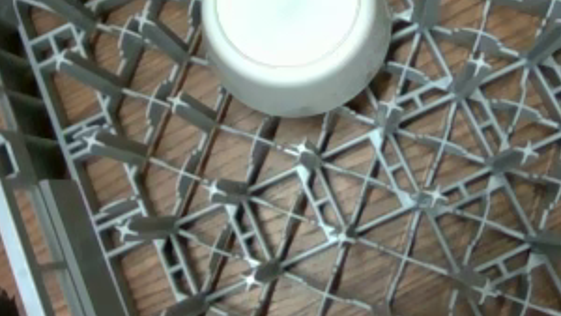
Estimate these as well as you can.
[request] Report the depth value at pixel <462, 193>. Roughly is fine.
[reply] About 0.39 metres.
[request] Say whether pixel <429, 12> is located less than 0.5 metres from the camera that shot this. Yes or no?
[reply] Yes.
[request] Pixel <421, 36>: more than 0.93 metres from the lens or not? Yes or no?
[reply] No.
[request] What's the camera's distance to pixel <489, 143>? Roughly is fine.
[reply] About 0.39 metres.
